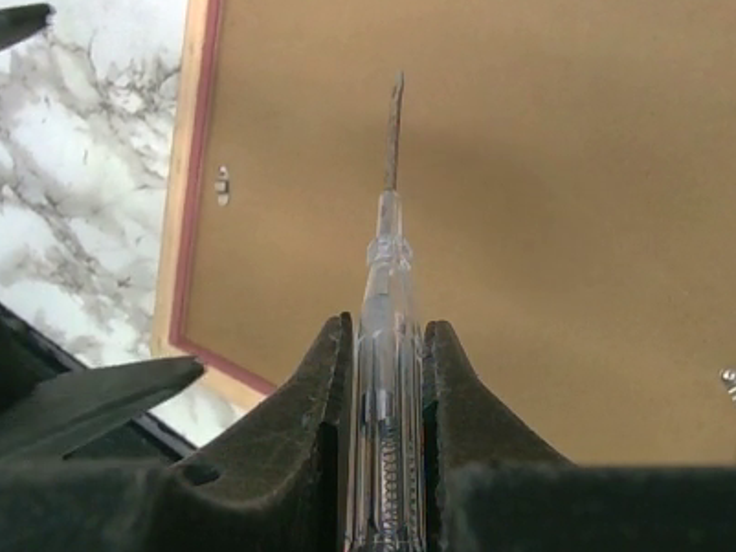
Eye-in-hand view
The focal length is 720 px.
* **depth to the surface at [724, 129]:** 25.4 cm.
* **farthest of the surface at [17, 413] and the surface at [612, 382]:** The surface at [612, 382].
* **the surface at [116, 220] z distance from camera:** 47.9 cm.
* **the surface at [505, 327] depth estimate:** 32.1 cm.
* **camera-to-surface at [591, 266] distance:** 29.3 cm.
